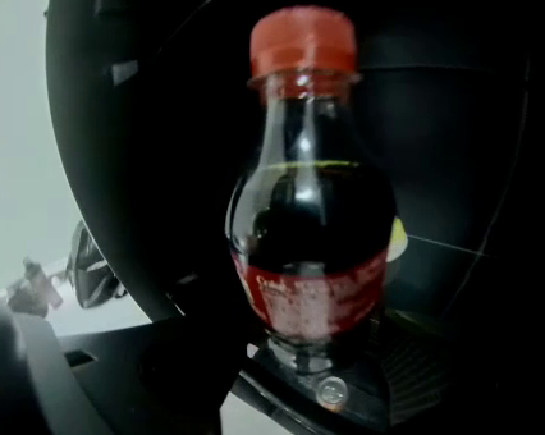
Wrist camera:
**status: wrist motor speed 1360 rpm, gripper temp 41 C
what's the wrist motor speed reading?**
1360 rpm

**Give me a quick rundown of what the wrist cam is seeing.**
A bottle of dark soda with a red cap and red label stands upright in front of the camera, slightly blurred. Behind it is a mostly black background, with dark gripper parts near the bottom. A bright, pale area shows on the left with some blurry objects in it.

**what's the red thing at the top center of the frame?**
a red bottle cap

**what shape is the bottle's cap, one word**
Cylindrical

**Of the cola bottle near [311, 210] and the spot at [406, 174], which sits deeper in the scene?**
The spot at [406, 174]

